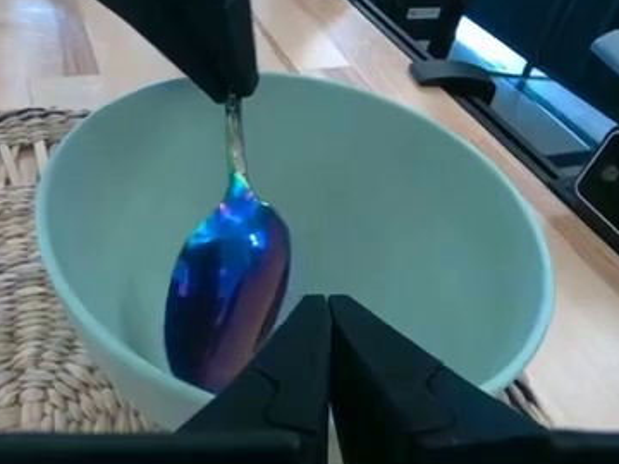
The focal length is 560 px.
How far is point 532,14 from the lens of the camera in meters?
2.275

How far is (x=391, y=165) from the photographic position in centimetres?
21.8

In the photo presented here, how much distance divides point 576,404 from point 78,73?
0.335 meters

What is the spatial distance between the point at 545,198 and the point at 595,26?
82.75 inches

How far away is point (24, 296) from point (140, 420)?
75 mm

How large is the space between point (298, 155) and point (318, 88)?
2.8 cm

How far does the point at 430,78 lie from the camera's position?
15.87 inches

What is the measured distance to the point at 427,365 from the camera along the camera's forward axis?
0.076m

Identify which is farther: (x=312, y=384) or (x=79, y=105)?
(x=79, y=105)

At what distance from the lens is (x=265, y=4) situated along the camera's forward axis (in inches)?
18.76

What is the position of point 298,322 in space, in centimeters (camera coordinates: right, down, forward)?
(-0.2, 1.5, 9.1)

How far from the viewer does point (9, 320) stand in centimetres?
20.9

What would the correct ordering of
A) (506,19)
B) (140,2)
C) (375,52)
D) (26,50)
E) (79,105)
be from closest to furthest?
(140,2) < (79,105) < (26,50) < (375,52) < (506,19)

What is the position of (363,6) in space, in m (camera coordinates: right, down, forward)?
(0.049, -0.206, 0.507)

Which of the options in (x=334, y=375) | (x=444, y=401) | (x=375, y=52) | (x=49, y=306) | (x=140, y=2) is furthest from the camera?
(x=375, y=52)

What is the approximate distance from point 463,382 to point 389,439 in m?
0.012

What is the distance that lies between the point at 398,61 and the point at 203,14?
0.989 feet

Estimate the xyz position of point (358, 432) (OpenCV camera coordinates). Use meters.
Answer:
(0.007, 0.029, 0.081)

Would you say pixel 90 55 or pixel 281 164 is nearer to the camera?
pixel 281 164

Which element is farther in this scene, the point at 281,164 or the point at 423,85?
the point at 423,85

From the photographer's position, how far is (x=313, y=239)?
23.1cm

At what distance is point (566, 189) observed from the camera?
32.7 cm

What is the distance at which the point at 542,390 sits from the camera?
9.11 inches
